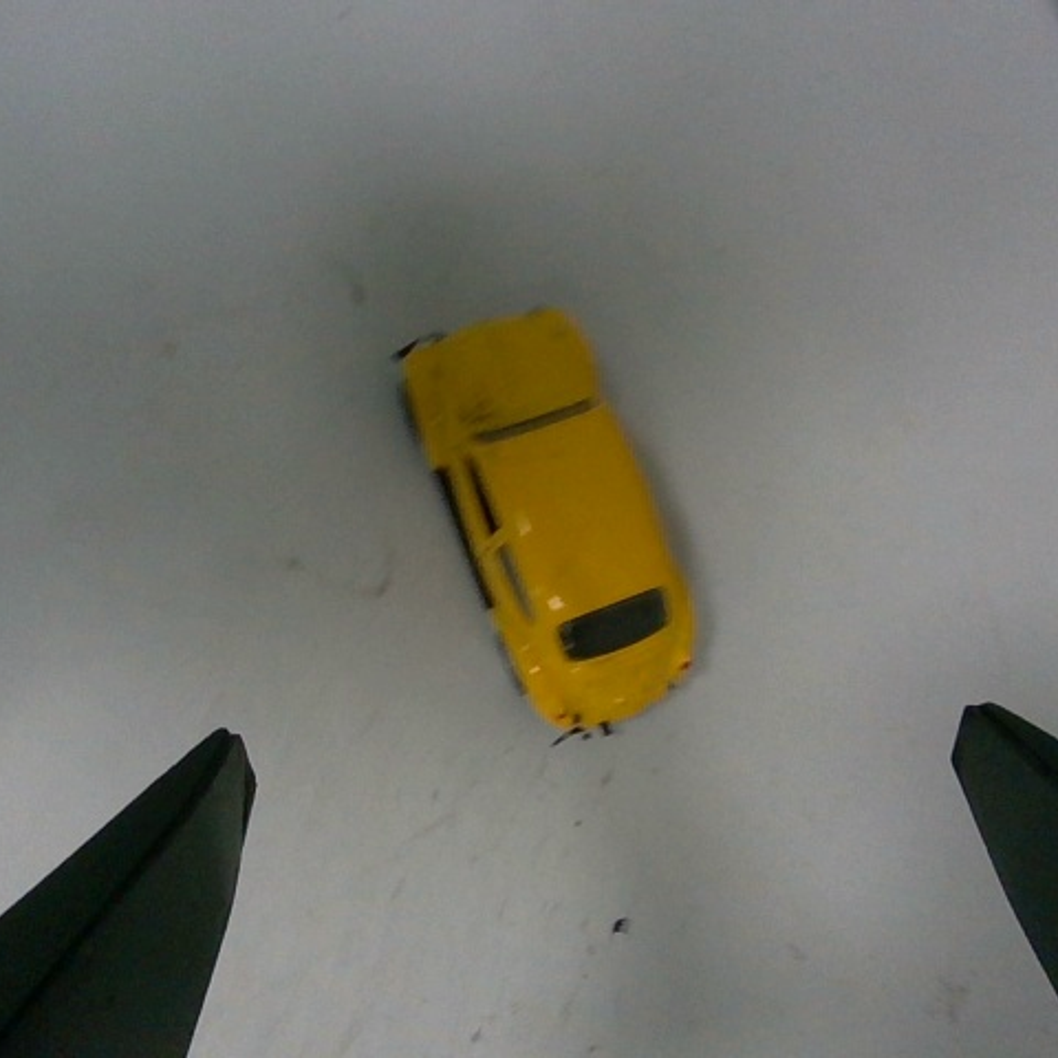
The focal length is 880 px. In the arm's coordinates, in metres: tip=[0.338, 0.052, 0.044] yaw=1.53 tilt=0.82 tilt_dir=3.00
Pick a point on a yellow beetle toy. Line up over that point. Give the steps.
Yellow beetle toy: at (549, 519)
Going straight down, the gripper lands at: (468, 769)
Gap right in the image ≈ 0.014 m
Gap up in the image ≈ 0.053 m
Image right, in the arm's axes = (cos(yaw), sin(yaw)) = (cos(1.53), sin(1.53)) = (0.041, 0.999)
Image up, in the arm's axes = (-sin(yaw), cos(yaw)) = (-0.999, 0.041)
Move = gap right × image right + gap up × image up = 0.014 × (0.041, 0.999) + 0.053 × (-0.999, 0.041) = (-0.052, 0.016) m
Target = tip + move = (0.338, 0.052) + (-0.052, 0.016) = (0.286, 0.068) m
Length of the move = √((-0.052)² + 0.016²) = 0.054 m
Lined up to begin with (within 0.02 m)? 0.054 ≥ 0.02, so no
